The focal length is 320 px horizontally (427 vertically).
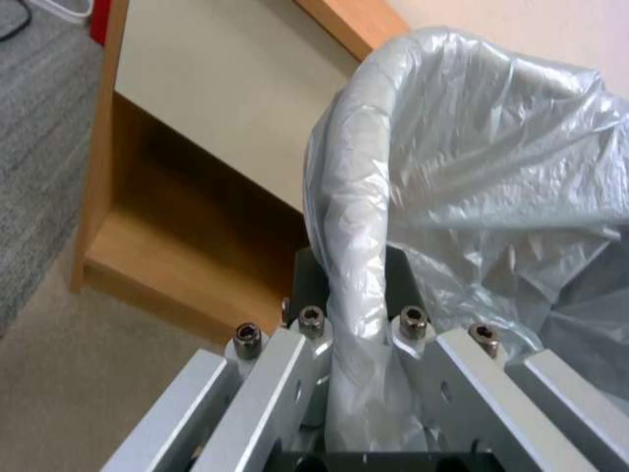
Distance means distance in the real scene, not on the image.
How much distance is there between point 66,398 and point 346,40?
0.45 meters

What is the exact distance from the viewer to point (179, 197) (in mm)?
569

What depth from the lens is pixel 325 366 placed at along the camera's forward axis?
0.09m

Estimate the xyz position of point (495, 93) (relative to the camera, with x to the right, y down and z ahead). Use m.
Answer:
(0.071, -0.042, 0.125)

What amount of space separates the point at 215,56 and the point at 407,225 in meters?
0.22

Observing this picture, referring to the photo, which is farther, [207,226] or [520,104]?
[207,226]

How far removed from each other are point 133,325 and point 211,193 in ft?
0.74

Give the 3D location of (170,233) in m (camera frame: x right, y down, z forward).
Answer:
(-0.234, -0.003, 0.518)

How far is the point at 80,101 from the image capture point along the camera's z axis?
0.63 m

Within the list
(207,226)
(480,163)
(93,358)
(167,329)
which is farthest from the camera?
(207,226)

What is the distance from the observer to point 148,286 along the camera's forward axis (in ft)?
1.49

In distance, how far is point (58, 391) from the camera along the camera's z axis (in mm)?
391

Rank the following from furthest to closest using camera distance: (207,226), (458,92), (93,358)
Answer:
(207,226)
(93,358)
(458,92)

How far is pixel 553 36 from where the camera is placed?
618 mm

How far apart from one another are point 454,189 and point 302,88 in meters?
0.19

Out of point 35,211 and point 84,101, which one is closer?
point 35,211

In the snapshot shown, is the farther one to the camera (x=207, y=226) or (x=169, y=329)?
(x=207, y=226)

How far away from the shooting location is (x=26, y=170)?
1.643 ft

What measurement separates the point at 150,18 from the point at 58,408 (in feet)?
1.18

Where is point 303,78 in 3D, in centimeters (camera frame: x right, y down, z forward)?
(-1.0, -11.0, 29.8)

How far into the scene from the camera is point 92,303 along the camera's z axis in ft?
1.51

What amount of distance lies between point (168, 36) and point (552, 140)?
291 mm

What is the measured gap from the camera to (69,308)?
17.38 inches
